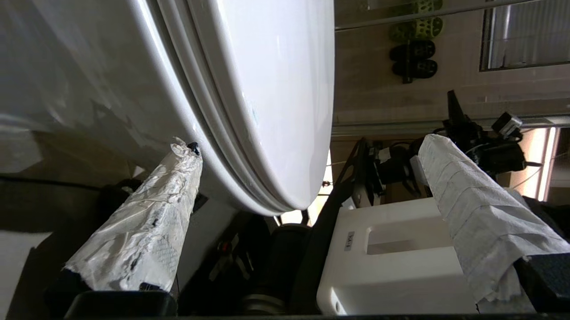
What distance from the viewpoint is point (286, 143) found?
0.272 metres

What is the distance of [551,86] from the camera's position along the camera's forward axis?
1545 mm

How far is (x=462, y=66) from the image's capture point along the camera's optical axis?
5.317 feet

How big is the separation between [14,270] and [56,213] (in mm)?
95

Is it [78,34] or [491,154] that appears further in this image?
[491,154]

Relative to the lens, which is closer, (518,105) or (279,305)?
(279,305)

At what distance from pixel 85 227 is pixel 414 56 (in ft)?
5.733

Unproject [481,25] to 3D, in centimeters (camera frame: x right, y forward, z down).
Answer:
(104.9, 152.2, -75.1)

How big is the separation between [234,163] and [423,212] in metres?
0.315

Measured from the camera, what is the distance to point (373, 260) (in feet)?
1.250

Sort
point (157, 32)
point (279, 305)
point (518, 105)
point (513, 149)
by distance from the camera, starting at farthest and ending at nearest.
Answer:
point (518, 105), point (513, 149), point (279, 305), point (157, 32)

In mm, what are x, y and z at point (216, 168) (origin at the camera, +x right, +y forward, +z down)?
(-54, 228, 3)

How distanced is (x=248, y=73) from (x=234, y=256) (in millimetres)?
480

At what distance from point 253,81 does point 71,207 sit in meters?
0.481

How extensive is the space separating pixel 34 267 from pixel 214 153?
1.462ft

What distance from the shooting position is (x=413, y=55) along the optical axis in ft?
5.412

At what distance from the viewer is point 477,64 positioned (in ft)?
5.246

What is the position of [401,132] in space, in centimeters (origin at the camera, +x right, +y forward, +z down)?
(51.5, 128.2, -14.4)

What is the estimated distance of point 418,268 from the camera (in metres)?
0.344

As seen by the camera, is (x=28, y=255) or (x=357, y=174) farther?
(x=357, y=174)

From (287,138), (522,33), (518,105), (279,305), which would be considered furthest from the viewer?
(522,33)

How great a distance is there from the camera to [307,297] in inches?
14.68

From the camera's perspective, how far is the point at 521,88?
1585 millimetres
